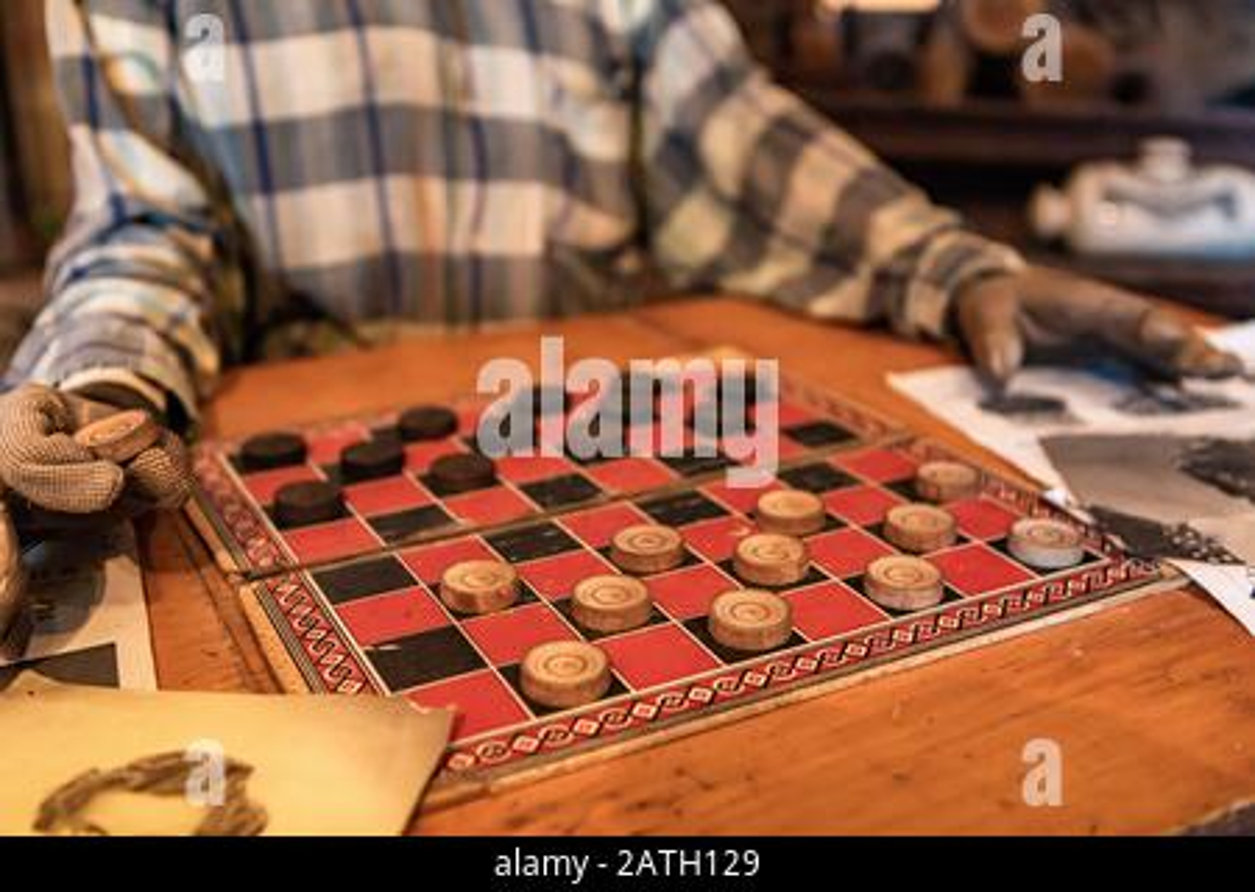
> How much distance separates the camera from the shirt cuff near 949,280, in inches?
It's roughly 47.0 in from the lens.
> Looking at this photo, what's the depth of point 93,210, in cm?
Around 115.1 cm.
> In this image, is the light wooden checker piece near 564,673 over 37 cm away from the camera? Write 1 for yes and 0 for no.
1
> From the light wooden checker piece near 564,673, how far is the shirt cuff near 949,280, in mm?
I'd say 495 mm.
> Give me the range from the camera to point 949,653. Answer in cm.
Somewhere near 81.7 cm.
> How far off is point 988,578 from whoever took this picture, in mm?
I'd estimate 872 mm.
